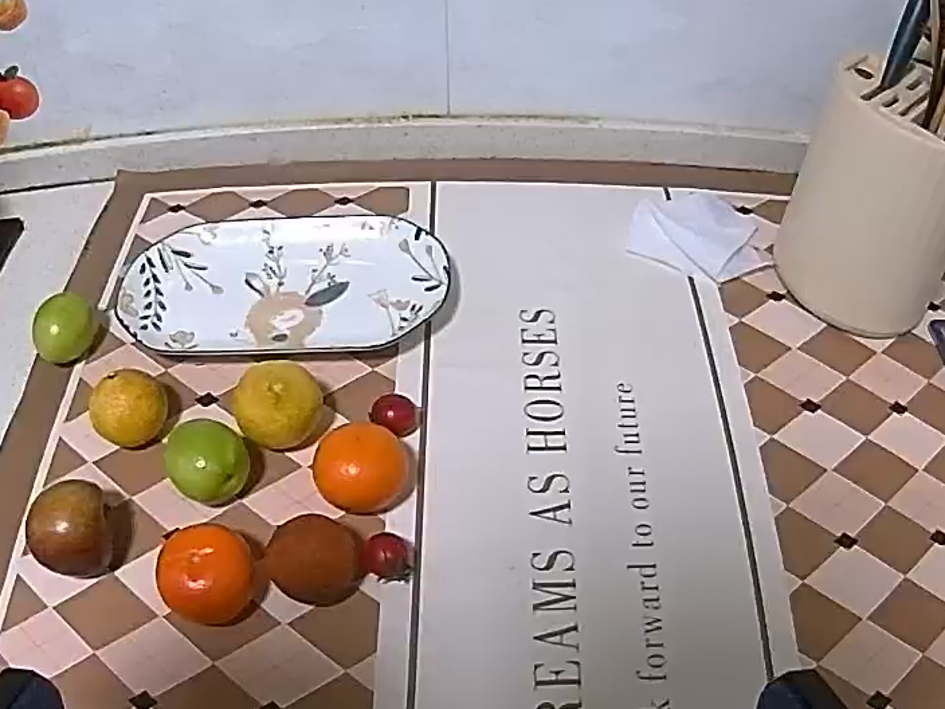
[request] Numbering the items starting from the image's right edge, which gets number 1, the green apple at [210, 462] or the dark reddish fruit at [388, 559]?
Options: the dark reddish fruit | the green apple
[reply] the dark reddish fruit
[request] If this photo were rotated a quarter turn clockwise, which part would the green apple end up in, bottom or top?
Options: bottom | top
[reply] top
